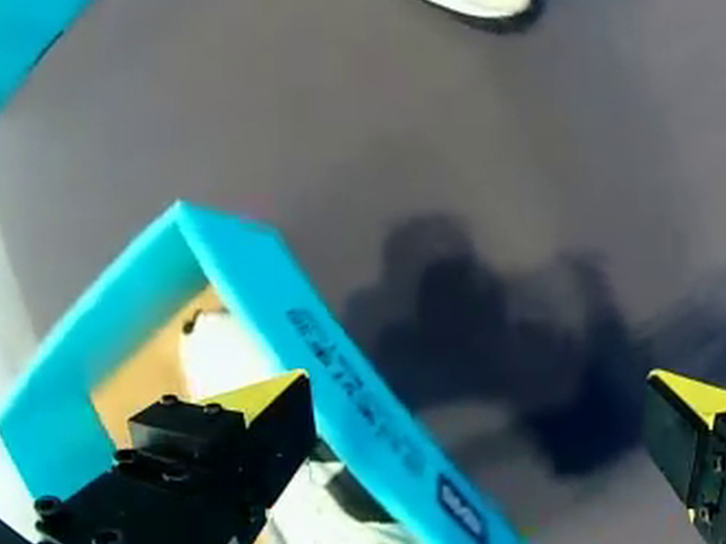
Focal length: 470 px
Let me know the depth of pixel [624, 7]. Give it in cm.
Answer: 33.1 centimetres
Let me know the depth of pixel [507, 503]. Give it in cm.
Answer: 35.2 centimetres
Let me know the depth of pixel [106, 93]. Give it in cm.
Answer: 43.5 centimetres
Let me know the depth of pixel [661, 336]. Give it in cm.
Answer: 32.8 centimetres
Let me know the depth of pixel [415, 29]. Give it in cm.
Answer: 36.9 centimetres
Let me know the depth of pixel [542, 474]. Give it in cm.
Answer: 34.6 centimetres
